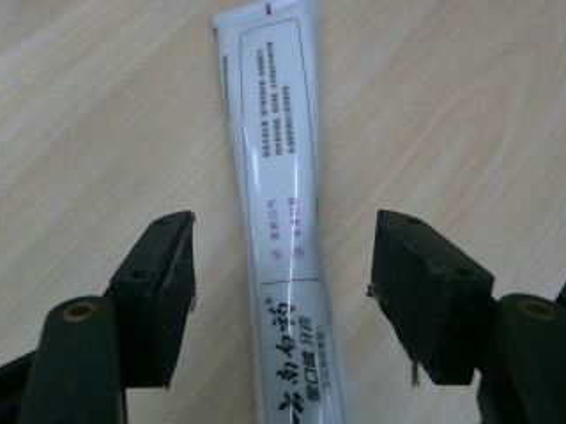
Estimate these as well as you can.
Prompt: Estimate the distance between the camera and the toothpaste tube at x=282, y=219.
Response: 12.9cm

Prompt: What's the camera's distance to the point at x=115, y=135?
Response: 15.4cm

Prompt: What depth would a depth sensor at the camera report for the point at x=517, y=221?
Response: 15.8cm

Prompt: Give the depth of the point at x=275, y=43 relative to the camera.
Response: 15.5cm

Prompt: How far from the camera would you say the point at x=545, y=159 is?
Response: 16.7cm

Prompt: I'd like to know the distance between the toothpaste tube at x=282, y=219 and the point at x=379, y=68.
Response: 9.0cm

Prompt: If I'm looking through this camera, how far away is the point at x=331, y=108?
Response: 16.5cm

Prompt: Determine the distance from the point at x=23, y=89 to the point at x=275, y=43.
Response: 10.8cm

